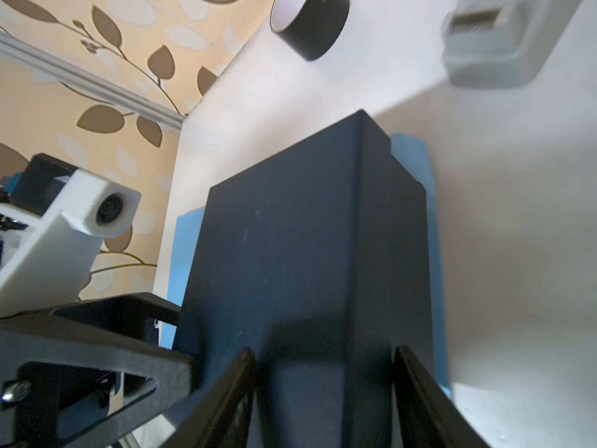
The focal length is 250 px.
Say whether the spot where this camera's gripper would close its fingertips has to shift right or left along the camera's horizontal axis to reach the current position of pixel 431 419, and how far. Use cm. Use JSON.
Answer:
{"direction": "right", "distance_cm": 2.4}

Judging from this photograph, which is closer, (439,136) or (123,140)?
(439,136)

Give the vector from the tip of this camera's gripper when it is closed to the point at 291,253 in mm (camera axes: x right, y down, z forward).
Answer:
(-12, -37, 9)

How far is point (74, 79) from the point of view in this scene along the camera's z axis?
660 mm

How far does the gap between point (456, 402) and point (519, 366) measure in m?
0.04

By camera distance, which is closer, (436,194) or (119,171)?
(436,194)

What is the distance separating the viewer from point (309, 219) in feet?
0.33

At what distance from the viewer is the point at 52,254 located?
152mm

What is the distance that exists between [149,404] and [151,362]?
0.67 inches

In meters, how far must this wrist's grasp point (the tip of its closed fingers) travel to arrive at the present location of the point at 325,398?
0.02

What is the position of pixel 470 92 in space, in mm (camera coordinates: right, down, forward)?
(117, -83, 155)

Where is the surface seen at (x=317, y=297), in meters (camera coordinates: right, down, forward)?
(0.007, 0.024, 0.087)

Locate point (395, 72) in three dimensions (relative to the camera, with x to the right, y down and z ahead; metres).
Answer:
(0.085, -0.123, 0.206)

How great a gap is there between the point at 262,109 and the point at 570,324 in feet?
1.29

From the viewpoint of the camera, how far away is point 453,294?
144mm

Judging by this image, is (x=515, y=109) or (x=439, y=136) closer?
(x=515, y=109)

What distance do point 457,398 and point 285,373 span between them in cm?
11.4

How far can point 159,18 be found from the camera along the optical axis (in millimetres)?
513

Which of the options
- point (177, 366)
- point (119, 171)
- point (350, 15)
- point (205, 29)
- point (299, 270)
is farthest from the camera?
point (119, 171)

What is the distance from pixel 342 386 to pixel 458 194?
13.5 cm

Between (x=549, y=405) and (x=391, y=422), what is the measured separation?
0.304ft

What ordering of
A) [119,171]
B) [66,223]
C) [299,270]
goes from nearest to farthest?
[299,270] → [66,223] → [119,171]

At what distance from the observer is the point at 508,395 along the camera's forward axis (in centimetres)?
11.8

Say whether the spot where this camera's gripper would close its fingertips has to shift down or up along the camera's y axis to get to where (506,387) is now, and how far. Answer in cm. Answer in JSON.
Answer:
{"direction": "down", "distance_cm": 3.1}

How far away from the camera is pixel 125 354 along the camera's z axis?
12.3 centimetres

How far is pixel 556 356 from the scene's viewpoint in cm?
10.7

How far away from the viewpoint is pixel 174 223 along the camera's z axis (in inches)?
24.48
